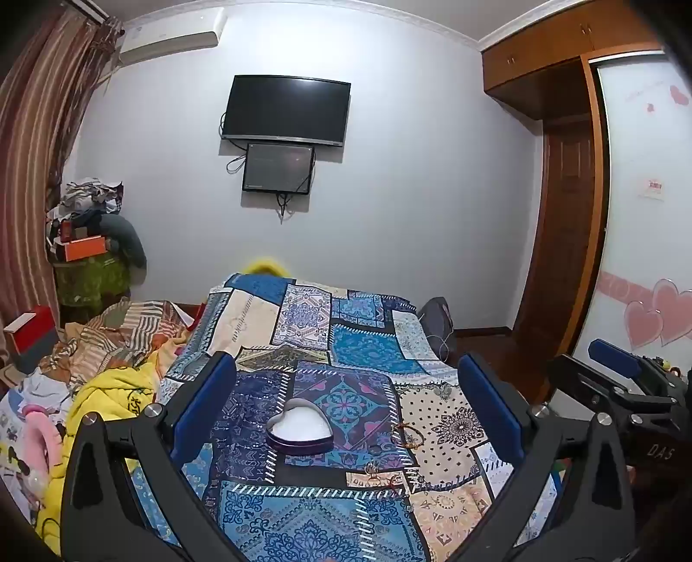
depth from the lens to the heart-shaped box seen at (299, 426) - 35 centimeters.
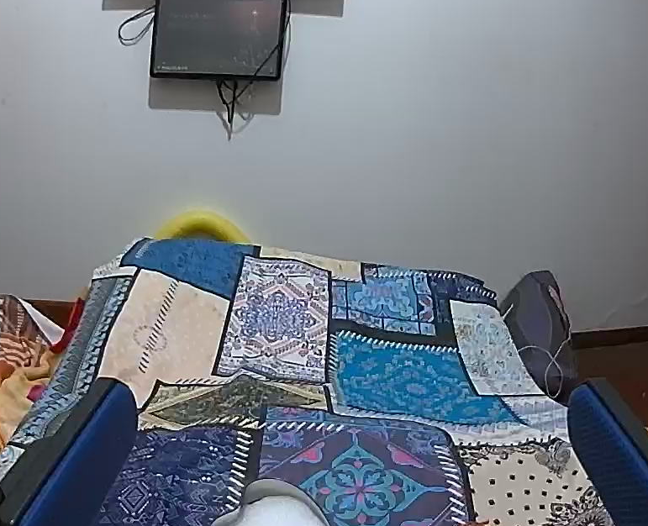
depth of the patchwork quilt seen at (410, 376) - 78 centimeters.
